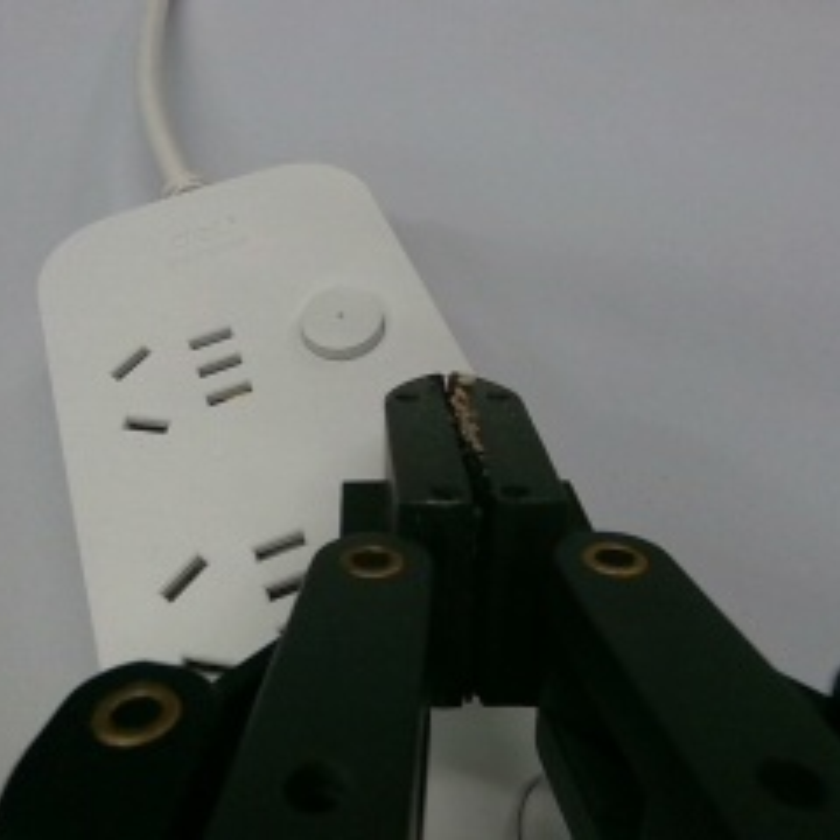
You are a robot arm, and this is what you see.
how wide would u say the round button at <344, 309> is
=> Around 1.4 cm.
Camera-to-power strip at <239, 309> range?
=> Around 13.7 cm.
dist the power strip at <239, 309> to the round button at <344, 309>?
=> Around 1.9 cm.
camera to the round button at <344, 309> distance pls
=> Around 13.3 cm.
